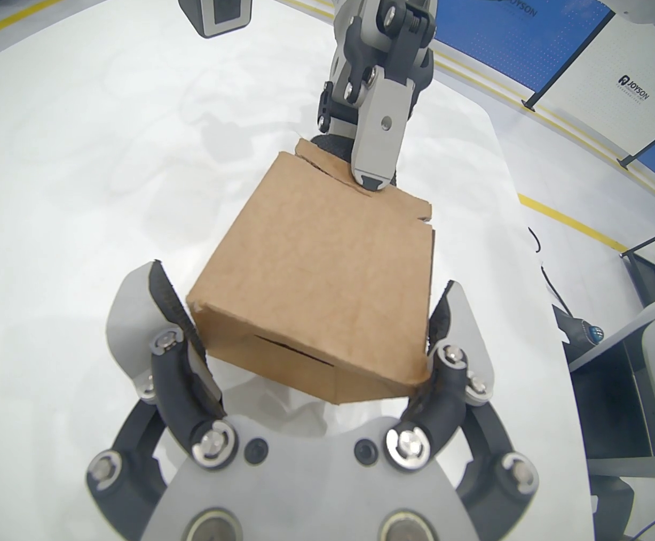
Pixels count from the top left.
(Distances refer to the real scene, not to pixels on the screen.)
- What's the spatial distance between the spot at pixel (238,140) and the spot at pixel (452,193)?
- 24.0 cm
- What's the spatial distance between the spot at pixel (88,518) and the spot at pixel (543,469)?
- 27.3 cm
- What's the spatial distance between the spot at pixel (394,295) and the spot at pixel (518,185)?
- 205.3 cm
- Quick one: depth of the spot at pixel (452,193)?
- 30.2 cm
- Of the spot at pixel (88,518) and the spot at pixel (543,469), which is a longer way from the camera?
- the spot at pixel (543,469)
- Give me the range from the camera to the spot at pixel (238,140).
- 22.0 cm
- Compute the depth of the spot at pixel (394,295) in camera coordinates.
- 9.8 cm
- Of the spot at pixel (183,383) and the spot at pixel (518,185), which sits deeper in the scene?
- the spot at pixel (518,185)
